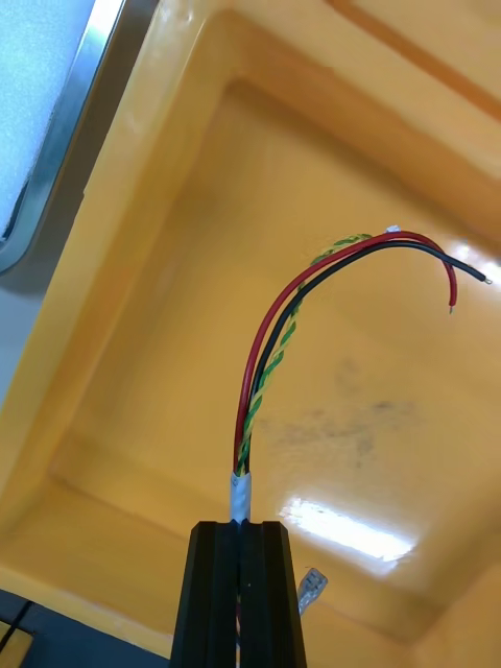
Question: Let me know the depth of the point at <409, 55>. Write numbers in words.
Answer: Thirteen centimetres.

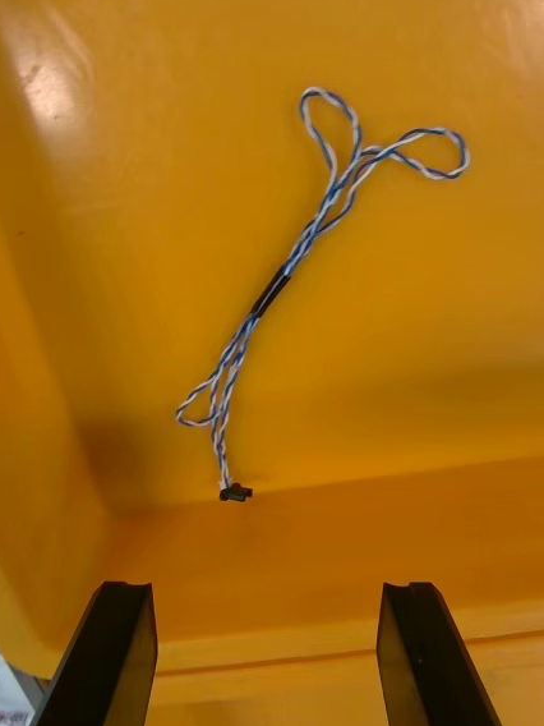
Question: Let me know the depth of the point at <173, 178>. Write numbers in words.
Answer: Seventeen centimetres.

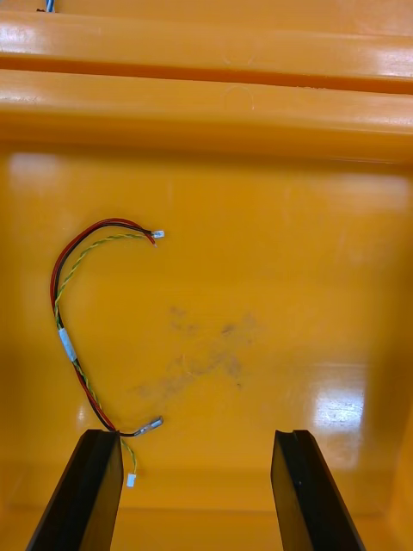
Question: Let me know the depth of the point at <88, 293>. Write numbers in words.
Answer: Twenty-two centimetres.

